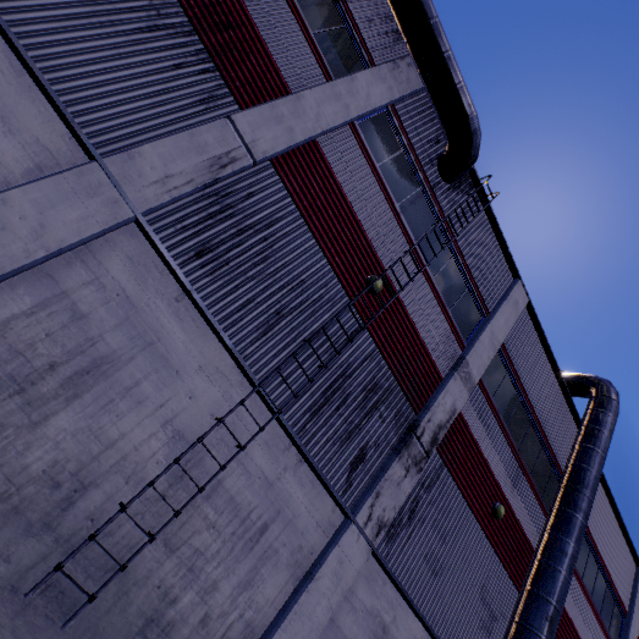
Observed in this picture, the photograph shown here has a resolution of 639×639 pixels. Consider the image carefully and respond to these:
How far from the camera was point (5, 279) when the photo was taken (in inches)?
214

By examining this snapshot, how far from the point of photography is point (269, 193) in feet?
26.3

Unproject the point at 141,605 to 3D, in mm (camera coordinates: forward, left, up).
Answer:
(6107, 2608, -4219)

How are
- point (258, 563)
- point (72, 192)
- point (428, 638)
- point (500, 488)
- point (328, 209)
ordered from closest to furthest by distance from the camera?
point (72, 192), point (258, 563), point (328, 209), point (428, 638), point (500, 488)

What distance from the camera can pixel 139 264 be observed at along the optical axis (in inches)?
256

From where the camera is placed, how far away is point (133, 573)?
20.0 feet

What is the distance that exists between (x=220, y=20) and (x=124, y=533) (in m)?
9.23

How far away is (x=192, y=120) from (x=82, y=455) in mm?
5796

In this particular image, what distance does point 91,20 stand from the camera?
21.0ft

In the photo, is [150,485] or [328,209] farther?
[328,209]

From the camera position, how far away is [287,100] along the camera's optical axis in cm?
821

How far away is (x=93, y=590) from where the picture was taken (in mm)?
5796

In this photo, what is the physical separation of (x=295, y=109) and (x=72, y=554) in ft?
28.0

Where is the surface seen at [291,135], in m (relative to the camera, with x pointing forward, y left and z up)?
(8.19, 0.56, 3.89)

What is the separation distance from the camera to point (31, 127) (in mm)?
5828

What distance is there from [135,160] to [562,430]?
647 inches

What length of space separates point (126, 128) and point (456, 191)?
926 centimetres

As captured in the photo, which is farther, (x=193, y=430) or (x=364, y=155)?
(x=364, y=155)

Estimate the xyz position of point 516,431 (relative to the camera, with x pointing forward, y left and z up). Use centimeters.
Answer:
(1292, -672, -380)

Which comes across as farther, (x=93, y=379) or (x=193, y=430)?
(x=193, y=430)

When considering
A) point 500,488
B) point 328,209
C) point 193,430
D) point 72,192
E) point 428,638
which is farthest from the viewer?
point 500,488

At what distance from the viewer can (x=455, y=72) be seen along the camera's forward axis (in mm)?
9935

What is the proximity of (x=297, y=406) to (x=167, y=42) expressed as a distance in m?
7.11
